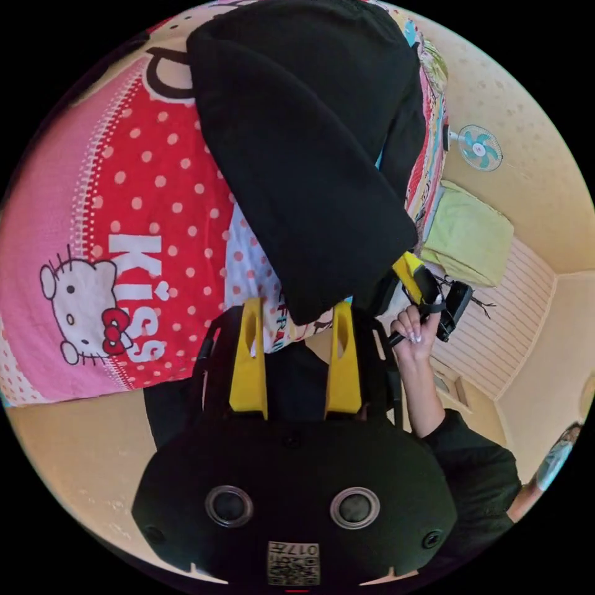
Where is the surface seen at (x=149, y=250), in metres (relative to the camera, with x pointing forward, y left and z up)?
(0.093, 0.108, 0.039)

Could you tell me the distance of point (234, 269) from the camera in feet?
0.506

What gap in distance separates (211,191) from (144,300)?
0.325ft

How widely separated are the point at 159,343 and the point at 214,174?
150mm

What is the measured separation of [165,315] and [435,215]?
261.8 centimetres

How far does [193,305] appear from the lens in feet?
0.450

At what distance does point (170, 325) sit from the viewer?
127 mm

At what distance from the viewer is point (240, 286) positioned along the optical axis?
0.167m

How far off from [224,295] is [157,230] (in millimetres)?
85

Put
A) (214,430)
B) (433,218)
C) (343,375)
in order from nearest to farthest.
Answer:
(214,430) < (343,375) < (433,218)

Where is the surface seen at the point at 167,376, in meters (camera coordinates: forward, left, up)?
(0.146, 0.143, -0.078)

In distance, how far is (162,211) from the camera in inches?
3.51

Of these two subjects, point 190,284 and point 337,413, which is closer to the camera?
point 337,413

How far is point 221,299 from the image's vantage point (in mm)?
157

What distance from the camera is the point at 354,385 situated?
2.72 inches

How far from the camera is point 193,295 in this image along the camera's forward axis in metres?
0.133

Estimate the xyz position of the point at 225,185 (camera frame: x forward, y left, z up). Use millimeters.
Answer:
(112, 59, 95)

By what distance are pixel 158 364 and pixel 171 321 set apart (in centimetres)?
5.2

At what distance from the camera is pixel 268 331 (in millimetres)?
227

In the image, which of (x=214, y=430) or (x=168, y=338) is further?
(x=168, y=338)

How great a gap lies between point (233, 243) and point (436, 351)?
3.130 metres

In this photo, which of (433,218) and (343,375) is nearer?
(343,375)

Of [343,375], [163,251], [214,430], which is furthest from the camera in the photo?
[163,251]
